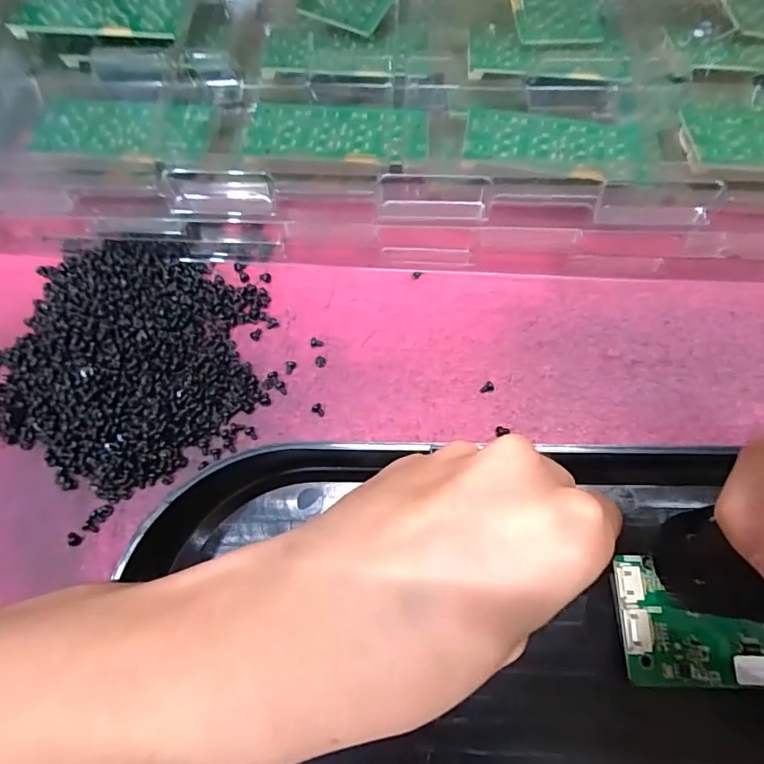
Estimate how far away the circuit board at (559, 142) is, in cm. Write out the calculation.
Opposite edges: (465, 134), (656, 153)
True size ≈ 9.8 cm
Apparent size = sqrt((656 - 465)^2 + (153 - 134)^2) = 192 px
Focal length ≈ 510 px
Distance from the camera = focal length * true size / apparent size = 510 * 9.8 / 192 = 26.0 cm
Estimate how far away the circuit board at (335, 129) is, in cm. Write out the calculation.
Opposite edges: (246, 128), (428, 136)
True size ≈ 9.5 cm
Apparent size = sqrt((428 - 246)^2 + (136 - 128)^2) = 182 px
Distance from the camera = focal length * true size / apparent size = 510 * 9.5 / 182 = 26.6 cm
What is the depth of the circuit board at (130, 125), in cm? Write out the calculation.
Opposite edges: (33, 127), (209, 132)
True size ≈ 9.3 cm
Apparent size = sqrt((209 - 33)^2 + (132 - 127)^2) = 176 px
Distance from the camera = focal length * true size / apparent size = 510 * 9.3 / 176 = 26.9 cm
